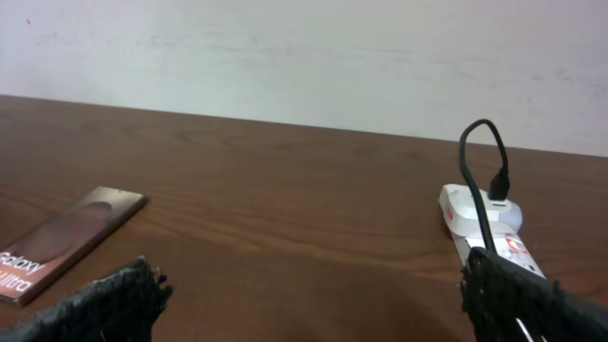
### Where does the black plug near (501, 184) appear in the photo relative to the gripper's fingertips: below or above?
Above.

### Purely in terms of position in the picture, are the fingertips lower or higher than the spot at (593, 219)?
Lower.

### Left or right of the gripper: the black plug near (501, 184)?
Right.

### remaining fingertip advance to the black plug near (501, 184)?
About 21.9 centimeters.

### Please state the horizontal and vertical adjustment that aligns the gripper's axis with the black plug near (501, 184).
Right 21.1 centimeters and down 7.9 centimeters.

